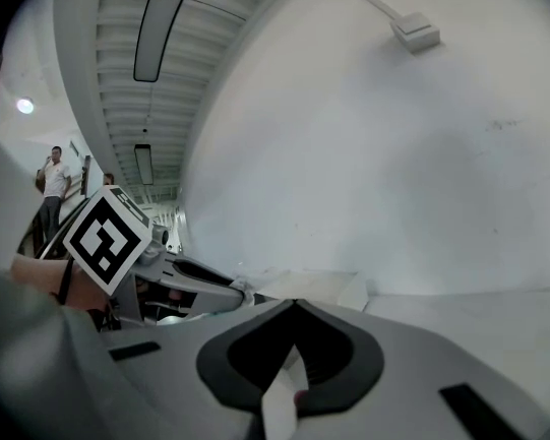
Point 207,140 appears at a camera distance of 119.0 centimetres.
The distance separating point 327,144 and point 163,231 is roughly 41.6 centimetres.
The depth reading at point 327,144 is 38.3 centimetres.
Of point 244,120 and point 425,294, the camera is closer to point 425,294.
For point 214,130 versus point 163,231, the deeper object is point 214,130.
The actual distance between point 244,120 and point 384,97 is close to 65.8 centimetres.
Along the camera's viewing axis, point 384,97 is 24.3 centimetres out.
